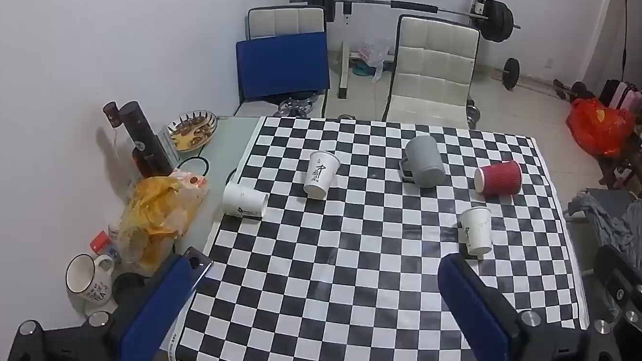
If the dark bottle at (142,140) were knocked directly away from the grey mug at (424,160), would it slide toward the right or left edge of the picture?
A) right
B) left
Answer:
B
Sorting detections by x ascending, would the snack plate at (193,128) come before or after an object sitting exactly at the image centre?
A) before
B) after
Answer:
A
So that the arms' paths don't cross, which object should the right-hand arm in the image handle, the white mug at (90,278) or the white cup at (244,200)?
A) the white cup
B) the white mug
Answer:
A
If a cloth is pulled across the picture starting from the right edge, which gets covered first: the white mug at (90,278) or the white cup at (244,200)?
A) the white mug
B) the white cup
Answer:
B
In standard image coordinates, is the x value of the yellow bag at (161,216) less than half the image width?
A) no
B) yes
Answer:
B
